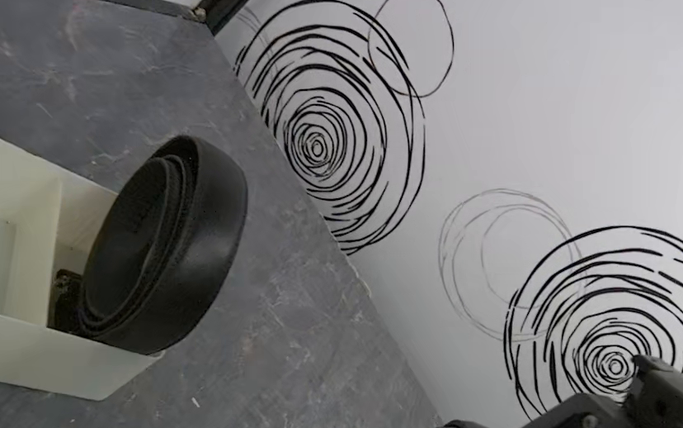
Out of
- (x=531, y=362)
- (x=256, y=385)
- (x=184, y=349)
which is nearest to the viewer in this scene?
(x=184, y=349)

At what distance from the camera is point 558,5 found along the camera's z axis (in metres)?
0.66

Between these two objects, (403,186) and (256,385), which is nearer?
(256,385)

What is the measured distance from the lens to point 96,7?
2.106 feet

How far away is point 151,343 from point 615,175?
55.2 centimetres

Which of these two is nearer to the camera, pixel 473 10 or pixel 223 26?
pixel 473 10

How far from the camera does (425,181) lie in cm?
75.8

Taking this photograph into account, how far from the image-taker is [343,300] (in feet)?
2.31

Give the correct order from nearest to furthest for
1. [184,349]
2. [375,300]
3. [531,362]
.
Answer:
[184,349] < [531,362] < [375,300]

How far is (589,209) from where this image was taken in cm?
66.8

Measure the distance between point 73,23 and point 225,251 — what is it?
0.36 m

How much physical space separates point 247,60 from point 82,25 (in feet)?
0.85

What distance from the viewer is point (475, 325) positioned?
751 mm

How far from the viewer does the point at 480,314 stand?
74.6cm

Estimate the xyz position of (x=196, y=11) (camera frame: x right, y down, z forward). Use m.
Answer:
(-0.178, -0.239, 0.816)

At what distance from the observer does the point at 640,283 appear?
25.62 inches

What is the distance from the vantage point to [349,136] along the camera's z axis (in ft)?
2.61

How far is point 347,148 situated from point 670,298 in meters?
0.47

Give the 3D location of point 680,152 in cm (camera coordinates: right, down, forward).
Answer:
(39.9, -7.0, 61.4)

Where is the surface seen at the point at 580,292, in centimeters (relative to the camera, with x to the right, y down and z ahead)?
(31.6, 9.5, 68.5)

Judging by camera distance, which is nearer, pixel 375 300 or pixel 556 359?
pixel 556 359

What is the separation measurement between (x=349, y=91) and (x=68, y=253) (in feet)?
1.45

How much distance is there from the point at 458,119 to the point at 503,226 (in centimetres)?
14.3
